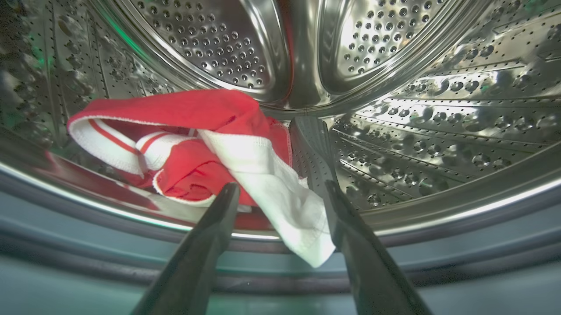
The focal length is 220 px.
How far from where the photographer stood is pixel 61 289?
0.101 metres

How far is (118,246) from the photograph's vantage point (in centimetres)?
12.0

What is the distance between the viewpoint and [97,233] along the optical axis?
0.117m

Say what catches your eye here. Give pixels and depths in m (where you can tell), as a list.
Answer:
- grey gasket (87, 236): 0.116 m
- clothes (197, 113)

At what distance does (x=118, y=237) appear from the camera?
119 millimetres

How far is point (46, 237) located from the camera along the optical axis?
0.107 meters

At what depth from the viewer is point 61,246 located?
0.110m

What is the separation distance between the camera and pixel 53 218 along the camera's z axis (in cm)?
11.0

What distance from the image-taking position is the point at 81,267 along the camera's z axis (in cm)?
11.2
